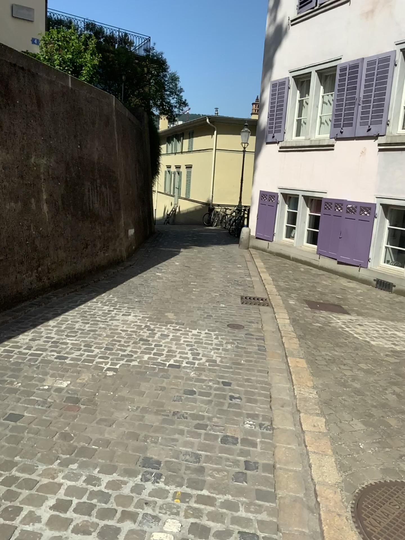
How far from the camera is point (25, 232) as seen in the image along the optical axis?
480 centimetres

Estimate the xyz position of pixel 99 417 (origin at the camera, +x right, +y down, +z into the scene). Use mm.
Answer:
(-610, 873, 2635)

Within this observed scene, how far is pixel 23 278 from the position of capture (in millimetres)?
4734

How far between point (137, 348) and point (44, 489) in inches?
73.4

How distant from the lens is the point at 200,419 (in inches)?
107

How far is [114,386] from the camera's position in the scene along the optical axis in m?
3.06

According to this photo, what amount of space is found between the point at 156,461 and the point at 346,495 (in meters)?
0.93

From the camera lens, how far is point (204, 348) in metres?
3.98

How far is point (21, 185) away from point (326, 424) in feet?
12.5

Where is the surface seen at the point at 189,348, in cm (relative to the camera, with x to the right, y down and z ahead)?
(-12, 70, 394)

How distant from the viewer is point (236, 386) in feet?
10.6

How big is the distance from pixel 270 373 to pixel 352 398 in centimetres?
64

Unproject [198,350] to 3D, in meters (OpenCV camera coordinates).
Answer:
(-0.04, 0.71, 3.91)

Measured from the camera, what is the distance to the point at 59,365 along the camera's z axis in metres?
3.33

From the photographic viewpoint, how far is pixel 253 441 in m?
2.54

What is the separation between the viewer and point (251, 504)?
2039 mm

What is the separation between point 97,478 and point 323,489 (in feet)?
3.46

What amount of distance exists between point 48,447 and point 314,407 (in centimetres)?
164
